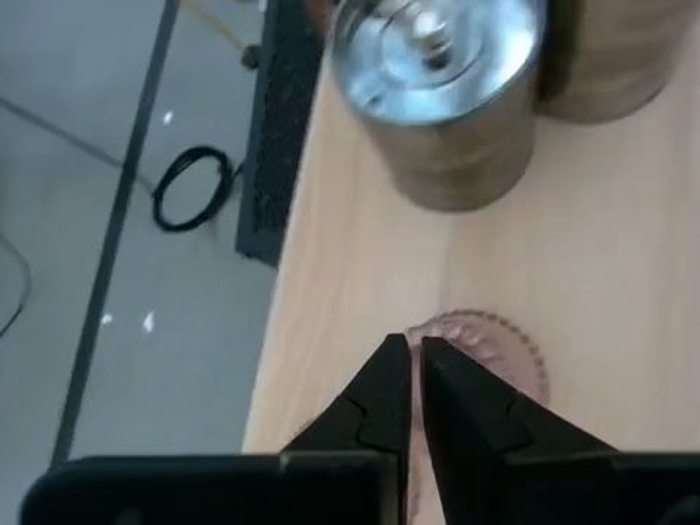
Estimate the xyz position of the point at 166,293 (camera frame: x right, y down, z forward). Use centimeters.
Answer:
(-57.9, 10.0, 151.2)

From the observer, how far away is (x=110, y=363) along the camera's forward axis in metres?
1.521

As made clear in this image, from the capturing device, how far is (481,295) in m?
0.221

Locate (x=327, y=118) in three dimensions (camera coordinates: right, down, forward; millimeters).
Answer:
(-13, -82, 270)

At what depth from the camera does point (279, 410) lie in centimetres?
24.0

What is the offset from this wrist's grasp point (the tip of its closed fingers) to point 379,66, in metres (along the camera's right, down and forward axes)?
(-0.003, -0.090, 0.059)

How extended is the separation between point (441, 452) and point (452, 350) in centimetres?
2.0

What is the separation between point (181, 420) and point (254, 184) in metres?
0.908

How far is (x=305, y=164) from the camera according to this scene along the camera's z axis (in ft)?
0.887

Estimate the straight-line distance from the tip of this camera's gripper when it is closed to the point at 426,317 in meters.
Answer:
0.121

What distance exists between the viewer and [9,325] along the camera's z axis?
67.02 inches

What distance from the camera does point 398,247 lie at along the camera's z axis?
24.0 centimetres

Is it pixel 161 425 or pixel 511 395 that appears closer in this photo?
pixel 511 395

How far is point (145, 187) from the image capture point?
1.643 metres

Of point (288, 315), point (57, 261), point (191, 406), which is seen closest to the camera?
point (288, 315)

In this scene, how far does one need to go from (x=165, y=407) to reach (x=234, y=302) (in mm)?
375

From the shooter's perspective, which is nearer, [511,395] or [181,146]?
[511,395]

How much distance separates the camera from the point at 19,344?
1.667 meters

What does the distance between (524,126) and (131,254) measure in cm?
161.6

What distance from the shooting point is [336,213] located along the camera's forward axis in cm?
25.6

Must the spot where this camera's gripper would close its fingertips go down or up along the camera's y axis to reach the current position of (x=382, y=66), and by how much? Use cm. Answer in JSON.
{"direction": "up", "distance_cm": 9.0}

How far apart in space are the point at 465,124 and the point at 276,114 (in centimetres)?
69.7

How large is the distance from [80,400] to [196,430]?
1.483ft

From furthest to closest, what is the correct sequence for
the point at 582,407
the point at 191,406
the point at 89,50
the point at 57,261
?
the point at 89,50
the point at 57,261
the point at 191,406
the point at 582,407

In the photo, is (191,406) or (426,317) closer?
(426,317)

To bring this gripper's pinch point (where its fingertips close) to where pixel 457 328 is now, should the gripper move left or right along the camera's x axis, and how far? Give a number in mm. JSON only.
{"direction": "right", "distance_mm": 37}

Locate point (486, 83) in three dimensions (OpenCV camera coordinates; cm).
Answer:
(4.5, -5.9, 15.3)
